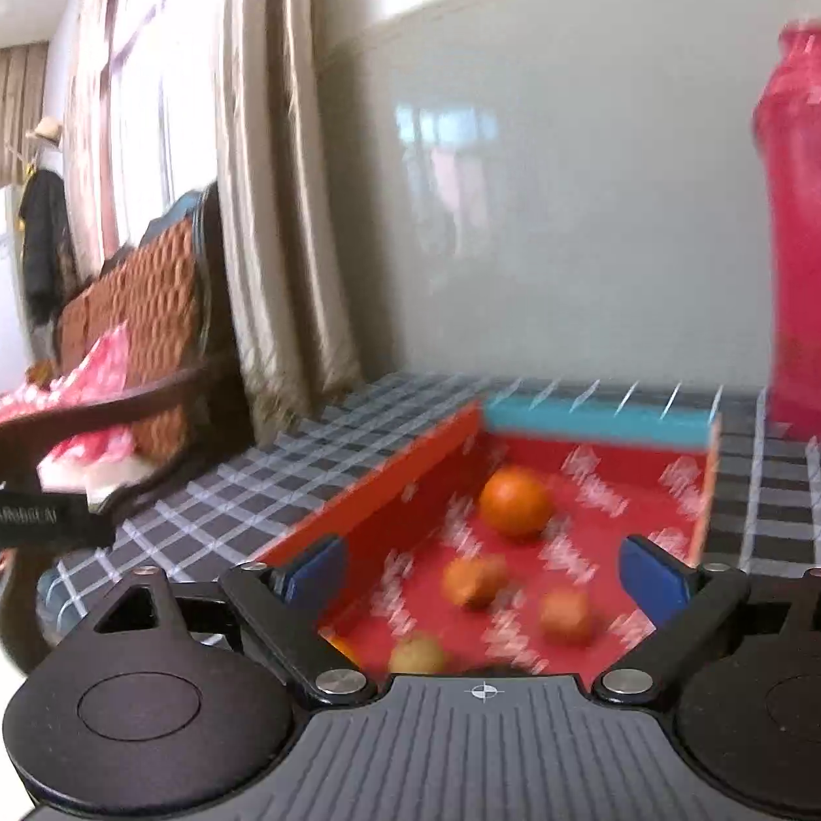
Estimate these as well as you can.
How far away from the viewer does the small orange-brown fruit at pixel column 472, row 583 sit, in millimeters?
229 millimeters
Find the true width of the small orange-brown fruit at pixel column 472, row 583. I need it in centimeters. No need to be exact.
3 centimeters
